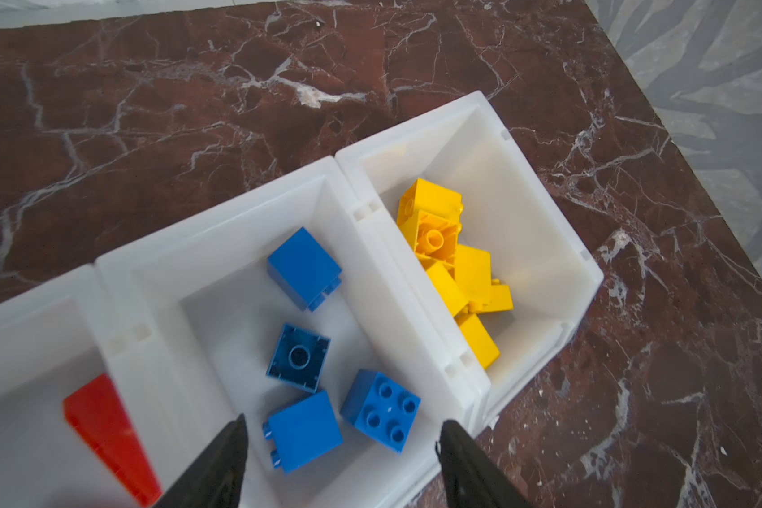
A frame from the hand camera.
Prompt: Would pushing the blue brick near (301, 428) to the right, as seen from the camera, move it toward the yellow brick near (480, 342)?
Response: yes

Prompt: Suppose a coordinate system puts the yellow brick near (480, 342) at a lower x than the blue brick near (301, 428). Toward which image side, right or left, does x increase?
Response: left

